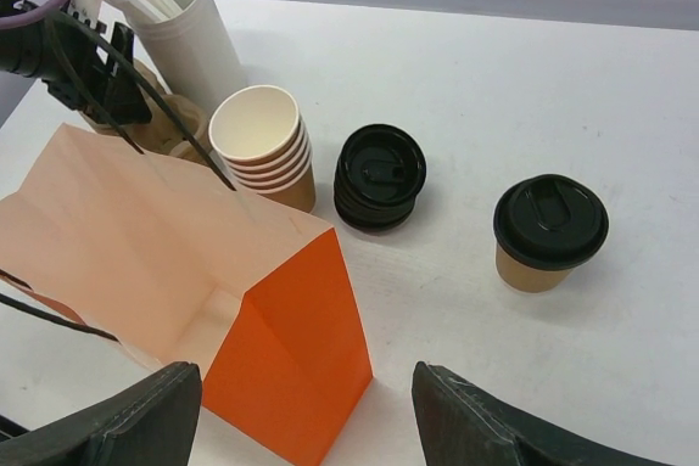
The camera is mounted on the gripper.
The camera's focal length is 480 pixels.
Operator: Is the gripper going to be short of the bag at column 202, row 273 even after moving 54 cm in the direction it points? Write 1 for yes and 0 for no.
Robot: 0
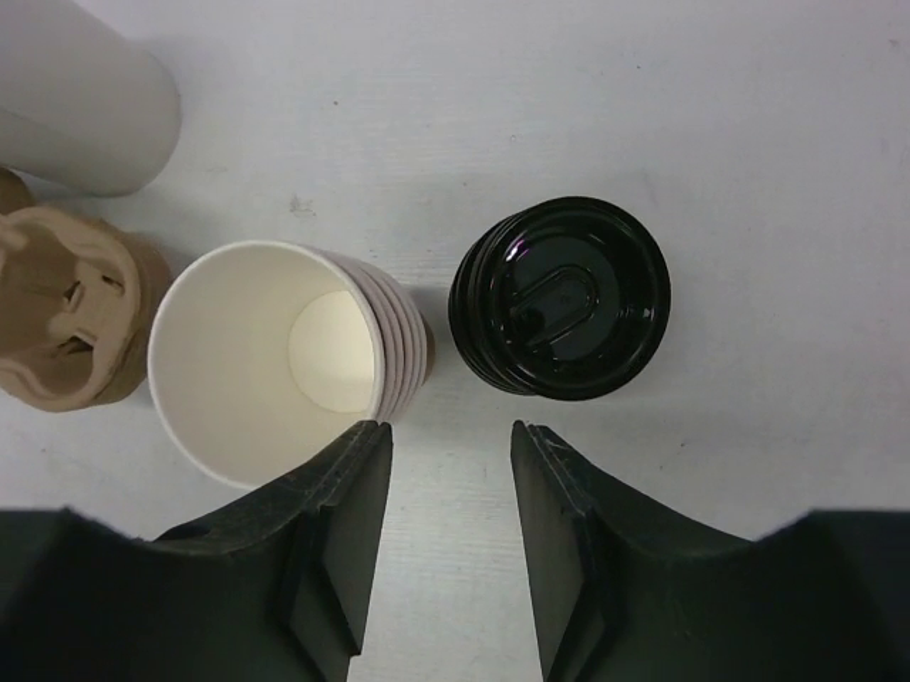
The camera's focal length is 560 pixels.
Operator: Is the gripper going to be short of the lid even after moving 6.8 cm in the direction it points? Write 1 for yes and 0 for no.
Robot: 1
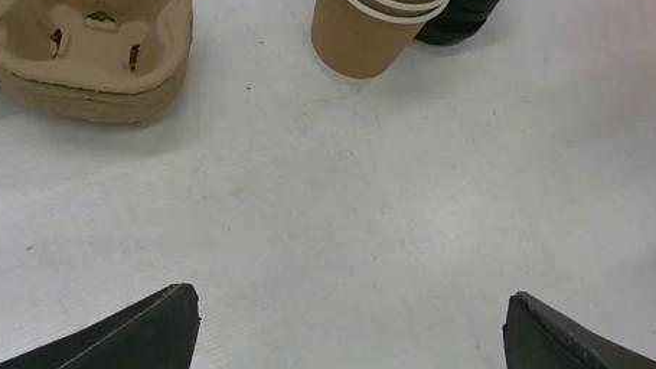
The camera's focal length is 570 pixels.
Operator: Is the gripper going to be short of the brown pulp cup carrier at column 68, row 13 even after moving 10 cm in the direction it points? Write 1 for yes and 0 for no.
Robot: 1
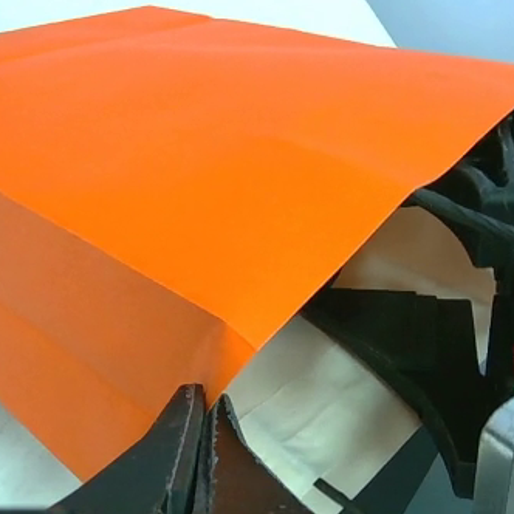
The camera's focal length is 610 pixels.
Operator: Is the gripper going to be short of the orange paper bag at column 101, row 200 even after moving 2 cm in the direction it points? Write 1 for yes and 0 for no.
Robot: 1
